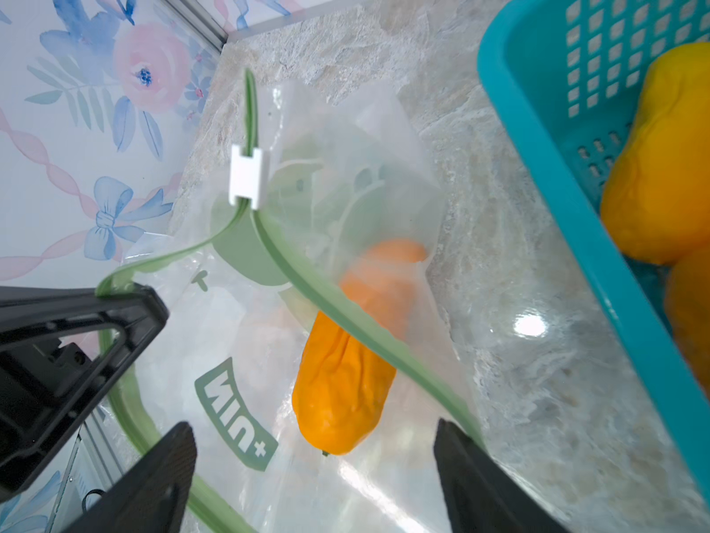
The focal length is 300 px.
Tapping the teal basket seen at [567, 54] on its left edge sends it which way, toward the centre or away from the centre of the image?
(a) away from the centre (b) toward the centre
=> (a)
If this photo were rotated 90 degrees clockwise, would the teal basket seen at [567, 54] end up nearer the top or bottom?
(a) bottom (b) top
=> (a)
